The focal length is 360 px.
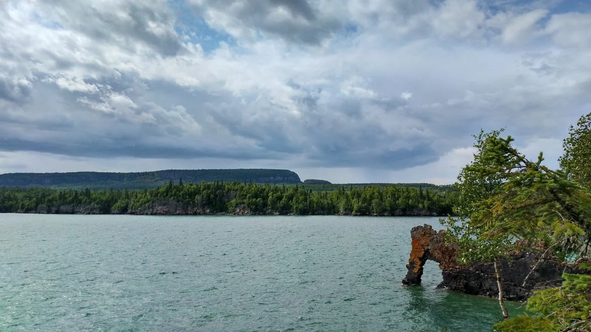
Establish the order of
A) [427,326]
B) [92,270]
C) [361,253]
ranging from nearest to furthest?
1. [427,326]
2. [92,270]
3. [361,253]

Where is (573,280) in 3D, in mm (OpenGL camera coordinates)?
(7074, -2912, -9156)

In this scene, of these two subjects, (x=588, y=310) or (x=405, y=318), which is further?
(x=405, y=318)

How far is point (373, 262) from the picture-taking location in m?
56.7

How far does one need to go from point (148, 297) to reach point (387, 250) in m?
46.5

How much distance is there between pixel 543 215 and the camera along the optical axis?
417 inches

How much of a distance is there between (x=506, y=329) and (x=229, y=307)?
91.2 feet

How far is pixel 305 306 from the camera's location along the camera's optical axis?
3419 centimetres

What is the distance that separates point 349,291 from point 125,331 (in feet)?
73.4

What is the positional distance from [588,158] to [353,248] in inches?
2170

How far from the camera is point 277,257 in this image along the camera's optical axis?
206ft

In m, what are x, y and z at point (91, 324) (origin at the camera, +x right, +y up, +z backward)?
(-16.69, -13.00, -29.36)

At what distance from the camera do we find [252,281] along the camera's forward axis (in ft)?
147

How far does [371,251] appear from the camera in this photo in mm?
68500

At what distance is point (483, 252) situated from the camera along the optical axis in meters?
23.9

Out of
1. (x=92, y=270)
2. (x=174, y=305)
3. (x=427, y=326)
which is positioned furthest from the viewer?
(x=92, y=270)

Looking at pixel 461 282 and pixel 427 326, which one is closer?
pixel 427 326

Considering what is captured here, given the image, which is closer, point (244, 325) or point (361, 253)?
point (244, 325)

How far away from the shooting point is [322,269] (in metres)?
51.9

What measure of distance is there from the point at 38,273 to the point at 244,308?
34.5 m

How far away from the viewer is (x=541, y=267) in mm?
33156

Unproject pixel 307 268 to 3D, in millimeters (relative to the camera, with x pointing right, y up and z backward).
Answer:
(1769, -15089, -52656)

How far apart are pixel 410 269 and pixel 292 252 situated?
31.1 meters
